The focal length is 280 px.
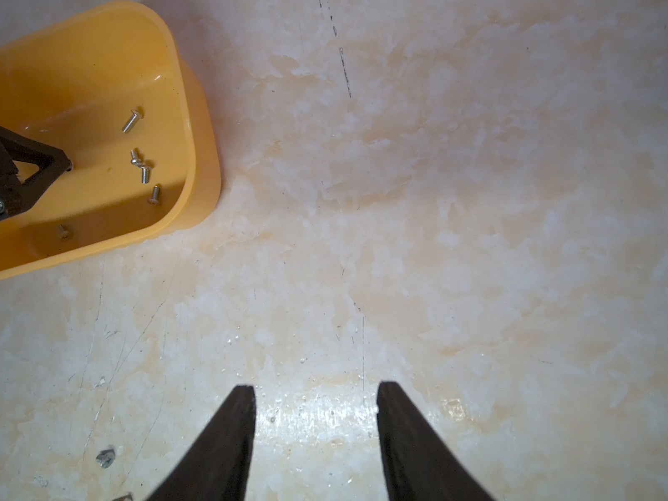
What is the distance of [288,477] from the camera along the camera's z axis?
249mm

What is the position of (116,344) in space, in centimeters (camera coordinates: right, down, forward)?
(-21.5, 8.6, 26.0)

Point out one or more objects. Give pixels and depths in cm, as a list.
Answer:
- box (204, 173): 20.3 cm

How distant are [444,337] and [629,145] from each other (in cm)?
19.8

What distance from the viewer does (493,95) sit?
24.1 centimetres

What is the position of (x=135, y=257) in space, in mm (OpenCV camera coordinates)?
(-196, 7, 260)

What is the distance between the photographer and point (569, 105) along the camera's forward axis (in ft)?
0.780

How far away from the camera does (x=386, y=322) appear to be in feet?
0.804

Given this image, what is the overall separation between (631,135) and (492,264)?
13.7cm

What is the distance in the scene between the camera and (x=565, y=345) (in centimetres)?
23.7

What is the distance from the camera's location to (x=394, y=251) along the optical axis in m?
0.245

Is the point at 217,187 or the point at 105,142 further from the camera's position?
the point at 105,142

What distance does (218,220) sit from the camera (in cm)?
25.5

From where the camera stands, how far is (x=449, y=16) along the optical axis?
24.3 cm

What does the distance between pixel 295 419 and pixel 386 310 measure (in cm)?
12.1

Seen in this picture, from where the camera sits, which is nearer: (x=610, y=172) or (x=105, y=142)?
(x=610, y=172)

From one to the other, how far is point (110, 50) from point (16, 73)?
82 millimetres
